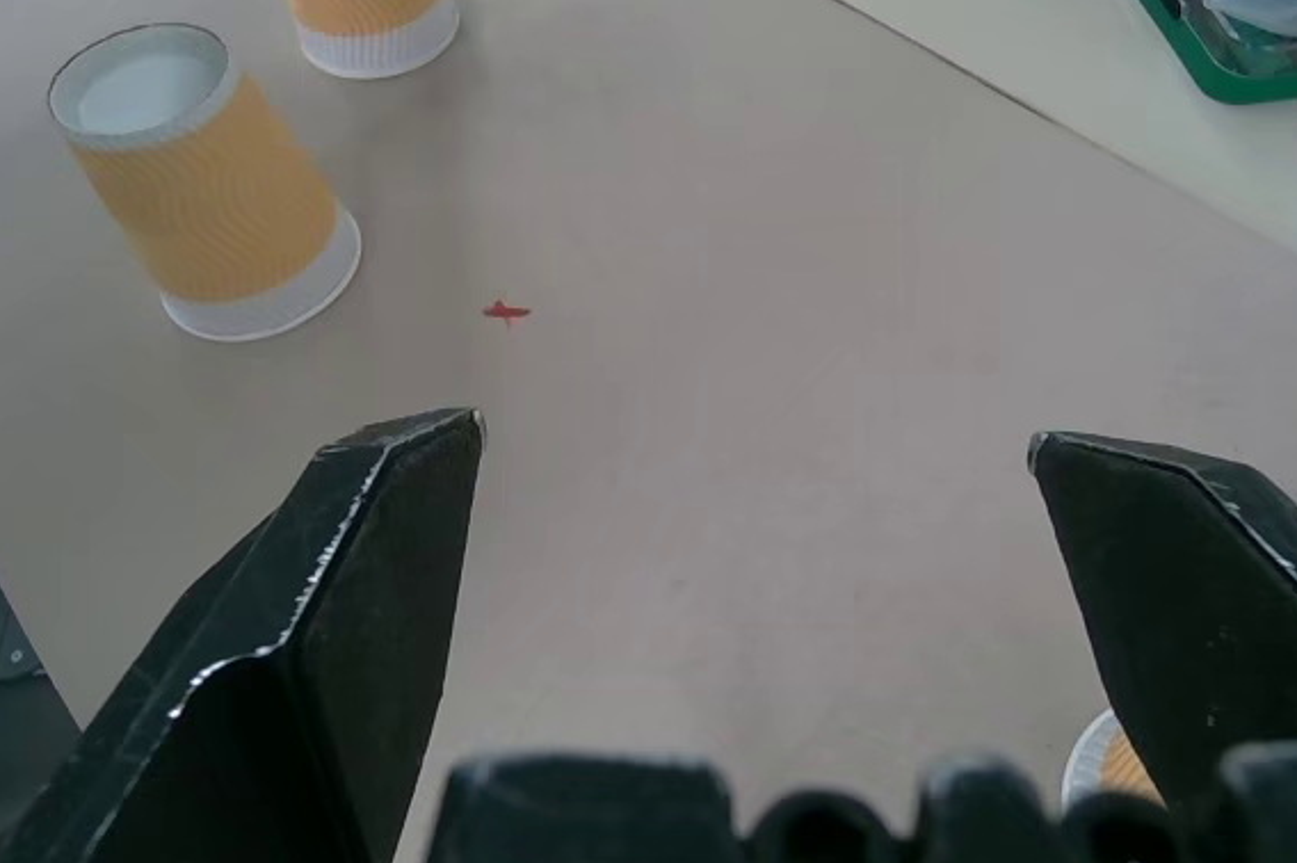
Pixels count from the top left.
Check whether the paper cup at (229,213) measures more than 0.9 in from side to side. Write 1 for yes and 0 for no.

1

